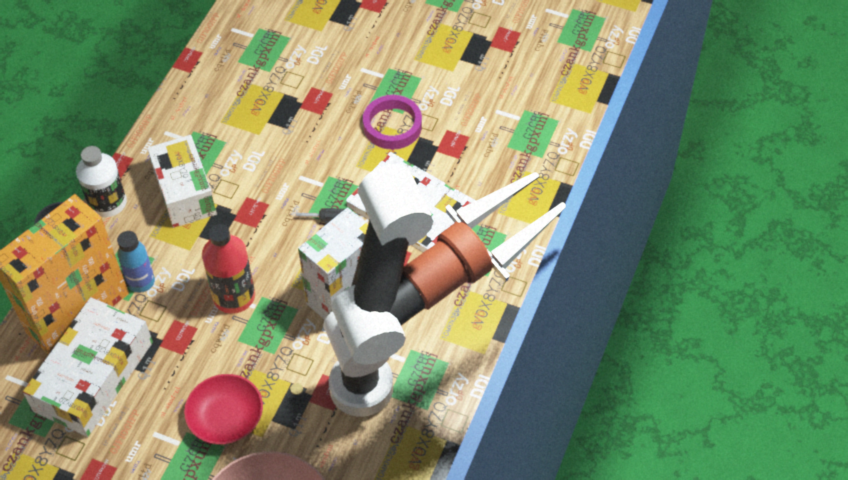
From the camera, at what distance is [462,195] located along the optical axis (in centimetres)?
223.8

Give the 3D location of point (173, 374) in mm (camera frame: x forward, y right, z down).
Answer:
(2084, -372, 200)

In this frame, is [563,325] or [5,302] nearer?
[563,325]

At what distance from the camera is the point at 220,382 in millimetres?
2058

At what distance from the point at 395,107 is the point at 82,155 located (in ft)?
1.729

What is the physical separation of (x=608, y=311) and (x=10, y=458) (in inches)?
52.51

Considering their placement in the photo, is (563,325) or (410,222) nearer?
(410,222)

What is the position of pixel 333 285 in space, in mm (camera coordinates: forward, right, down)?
(2032, -131, 66)

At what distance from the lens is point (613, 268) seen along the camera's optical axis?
8.860 ft

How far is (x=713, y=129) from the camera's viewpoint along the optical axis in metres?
3.487

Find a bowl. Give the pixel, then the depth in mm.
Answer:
[223,408], 2047 mm

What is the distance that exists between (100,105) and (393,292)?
2.020 metres

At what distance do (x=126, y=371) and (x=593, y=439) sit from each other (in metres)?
1.269

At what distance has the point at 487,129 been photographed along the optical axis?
233.5 centimetres

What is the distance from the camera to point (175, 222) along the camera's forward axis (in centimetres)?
222.1

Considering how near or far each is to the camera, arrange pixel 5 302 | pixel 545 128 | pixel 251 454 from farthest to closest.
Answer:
pixel 5 302 → pixel 545 128 → pixel 251 454

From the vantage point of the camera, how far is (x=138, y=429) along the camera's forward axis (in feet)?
6.673

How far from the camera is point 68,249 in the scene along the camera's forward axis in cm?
197.5
